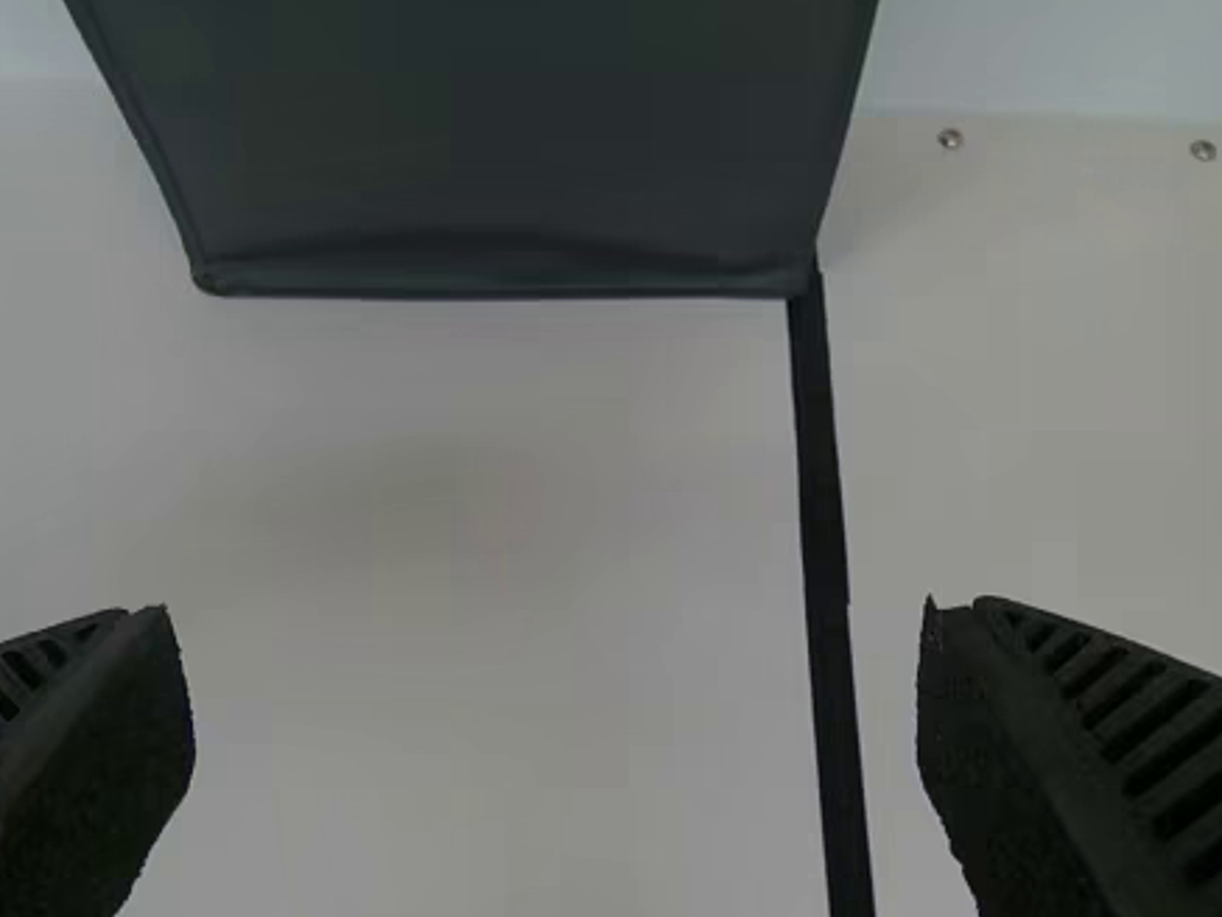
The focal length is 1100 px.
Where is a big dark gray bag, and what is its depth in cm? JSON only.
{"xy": [384, 90], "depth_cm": 41.6}
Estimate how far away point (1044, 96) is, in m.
0.591
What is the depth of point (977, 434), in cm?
51.2
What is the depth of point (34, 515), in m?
0.471
